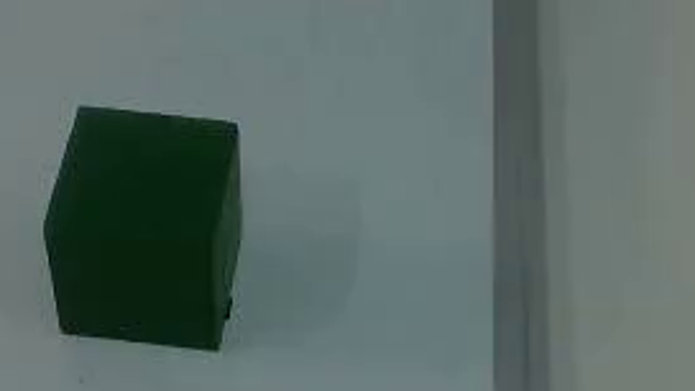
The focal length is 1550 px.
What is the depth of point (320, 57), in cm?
55.4
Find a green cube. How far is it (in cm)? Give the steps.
Position in the image: (144, 228)
Endpoints: (131, 340), (154, 114)
Size in pixels = √((154 - 131)² + (340 - 114)²) = 227 px
Physical size ≈ 6.8 cm
Depth = focal length · physical size / size in pixels = 1550 · 6.8 / 227 = 46.4 cm
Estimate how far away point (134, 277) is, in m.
0.45
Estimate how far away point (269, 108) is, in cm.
53.7
